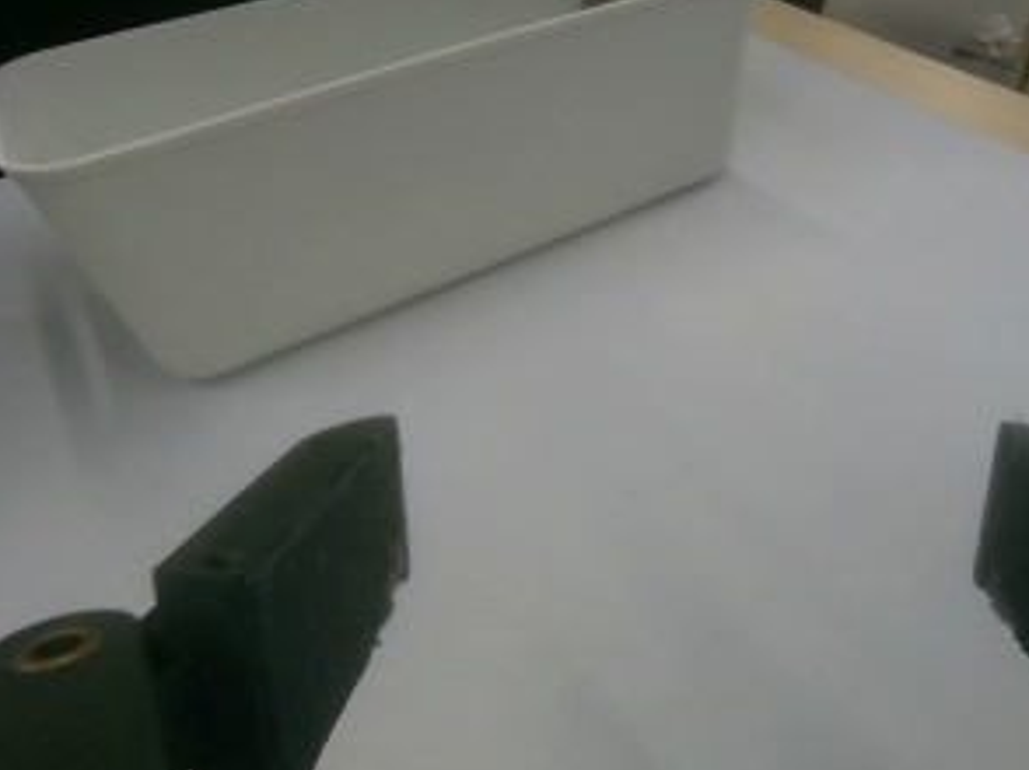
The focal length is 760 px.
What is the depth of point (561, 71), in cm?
28.0
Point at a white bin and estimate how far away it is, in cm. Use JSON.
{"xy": [285, 155], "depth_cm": 24.4}
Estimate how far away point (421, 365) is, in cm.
28.5
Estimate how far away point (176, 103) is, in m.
0.329
